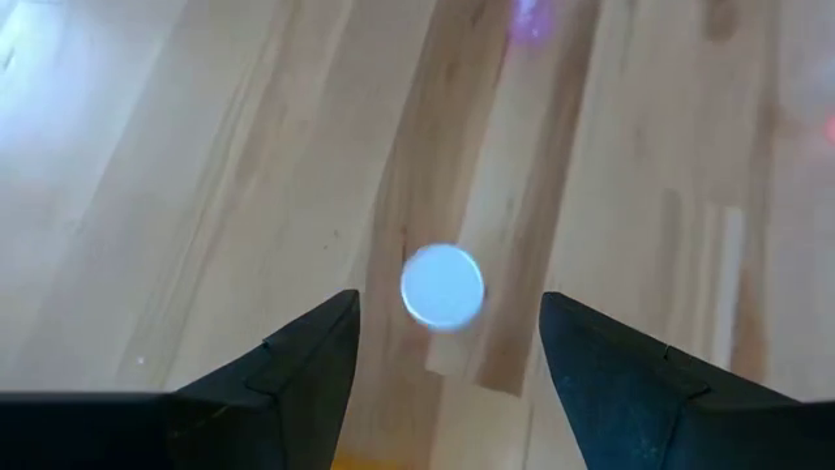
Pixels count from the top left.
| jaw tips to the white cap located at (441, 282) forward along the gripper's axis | 2.4 centimetres |
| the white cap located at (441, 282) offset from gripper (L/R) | left: 0.3 centimetres |
